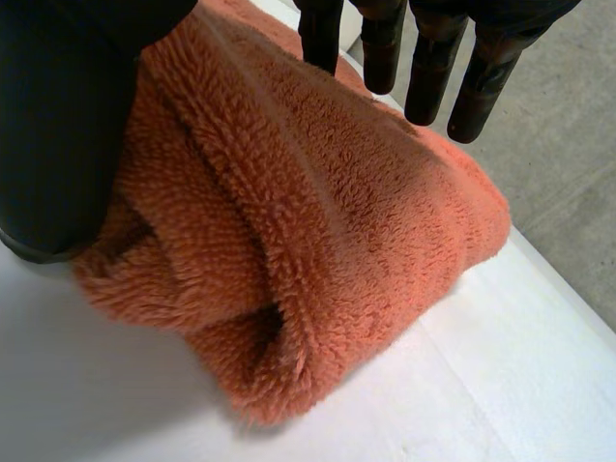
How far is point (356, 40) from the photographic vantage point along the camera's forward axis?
887mm

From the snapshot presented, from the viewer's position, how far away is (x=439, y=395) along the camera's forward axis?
0.16 metres

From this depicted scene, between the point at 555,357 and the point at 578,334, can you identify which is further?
the point at 578,334

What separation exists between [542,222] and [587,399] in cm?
43.5

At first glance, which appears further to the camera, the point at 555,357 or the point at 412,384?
the point at 555,357

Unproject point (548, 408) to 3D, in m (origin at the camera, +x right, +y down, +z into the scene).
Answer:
(0.139, 0.103, 0.220)

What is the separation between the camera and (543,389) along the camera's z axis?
0.23 meters

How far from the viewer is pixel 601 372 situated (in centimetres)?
34.1

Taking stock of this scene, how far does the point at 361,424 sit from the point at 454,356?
0.09 meters

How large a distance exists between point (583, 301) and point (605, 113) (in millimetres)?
292

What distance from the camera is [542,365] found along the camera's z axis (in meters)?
0.26

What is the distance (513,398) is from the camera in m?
0.20

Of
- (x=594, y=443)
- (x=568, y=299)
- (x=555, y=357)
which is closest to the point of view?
(x=594, y=443)

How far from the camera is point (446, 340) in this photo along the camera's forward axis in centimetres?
19.8

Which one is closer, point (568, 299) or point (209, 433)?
point (209, 433)

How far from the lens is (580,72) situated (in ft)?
2.00

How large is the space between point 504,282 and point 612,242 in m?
0.37

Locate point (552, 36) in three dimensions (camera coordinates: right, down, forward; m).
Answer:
(0.413, -0.329, 0.637)

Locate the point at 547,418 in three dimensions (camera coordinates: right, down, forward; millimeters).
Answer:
(133, 104, 211)

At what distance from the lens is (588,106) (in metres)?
0.60

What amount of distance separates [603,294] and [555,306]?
0.26 metres

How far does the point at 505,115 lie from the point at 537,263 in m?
0.29

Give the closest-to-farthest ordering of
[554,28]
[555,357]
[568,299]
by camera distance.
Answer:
1. [555,357]
2. [568,299]
3. [554,28]
